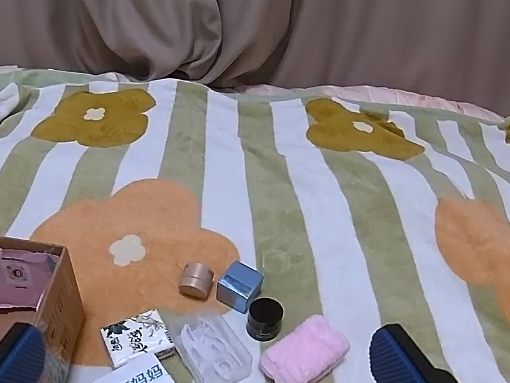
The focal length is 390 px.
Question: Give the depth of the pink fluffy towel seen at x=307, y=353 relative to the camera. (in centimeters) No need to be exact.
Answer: 33cm

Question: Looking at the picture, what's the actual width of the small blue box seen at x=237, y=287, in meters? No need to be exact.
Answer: 0.04m

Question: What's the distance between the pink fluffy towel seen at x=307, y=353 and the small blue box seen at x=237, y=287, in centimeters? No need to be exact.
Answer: 10cm

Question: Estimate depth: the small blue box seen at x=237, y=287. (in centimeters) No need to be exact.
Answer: 40cm

